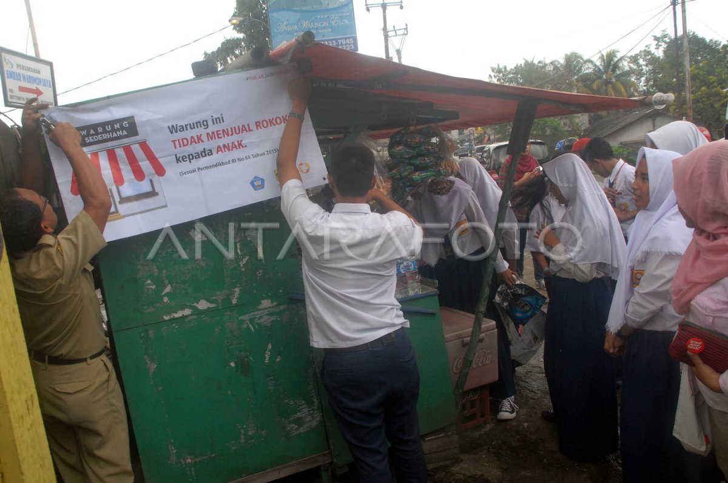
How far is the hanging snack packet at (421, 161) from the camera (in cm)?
356.8
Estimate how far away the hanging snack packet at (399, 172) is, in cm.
355.3
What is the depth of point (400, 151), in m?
3.541
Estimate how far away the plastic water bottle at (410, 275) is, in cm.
336.5
